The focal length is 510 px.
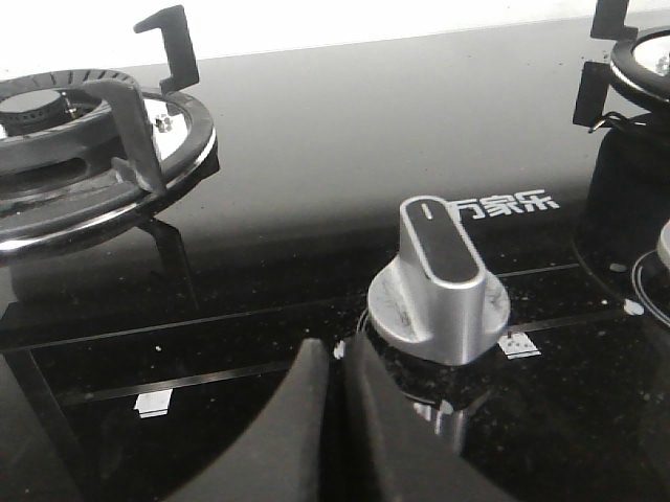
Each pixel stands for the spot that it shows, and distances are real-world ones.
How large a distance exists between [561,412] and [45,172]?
25.3 cm

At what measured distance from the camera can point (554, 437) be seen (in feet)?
0.449

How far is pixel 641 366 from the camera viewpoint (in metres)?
0.154

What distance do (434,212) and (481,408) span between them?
5.9 cm

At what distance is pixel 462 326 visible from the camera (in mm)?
143

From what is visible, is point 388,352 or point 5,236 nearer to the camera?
point 388,352

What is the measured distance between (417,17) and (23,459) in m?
0.550

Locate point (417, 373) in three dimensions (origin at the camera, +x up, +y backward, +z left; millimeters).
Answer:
(-44, -156, -25)

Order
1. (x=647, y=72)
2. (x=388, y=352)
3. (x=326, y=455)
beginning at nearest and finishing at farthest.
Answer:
(x=326, y=455), (x=388, y=352), (x=647, y=72)

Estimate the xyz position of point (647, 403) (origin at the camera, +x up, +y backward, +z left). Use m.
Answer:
(-0.049, -0.144, -0.087)

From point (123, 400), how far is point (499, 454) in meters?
0.111

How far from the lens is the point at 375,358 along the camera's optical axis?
8.8 cm

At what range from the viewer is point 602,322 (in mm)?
169

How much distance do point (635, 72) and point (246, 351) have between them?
29.6 centimetres

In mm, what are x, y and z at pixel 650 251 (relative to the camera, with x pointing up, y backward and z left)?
(-9, -197, -120)

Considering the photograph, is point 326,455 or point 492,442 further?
point 492,442

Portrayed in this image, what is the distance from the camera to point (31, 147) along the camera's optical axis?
24.9 cm

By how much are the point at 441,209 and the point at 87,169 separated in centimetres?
19.5

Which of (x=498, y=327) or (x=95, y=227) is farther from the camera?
(x=95, y=227)

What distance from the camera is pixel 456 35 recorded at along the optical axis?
50.0cm

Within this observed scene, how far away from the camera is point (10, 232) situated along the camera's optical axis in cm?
23.1

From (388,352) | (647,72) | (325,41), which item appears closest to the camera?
(388,352)

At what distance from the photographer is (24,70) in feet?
1.825
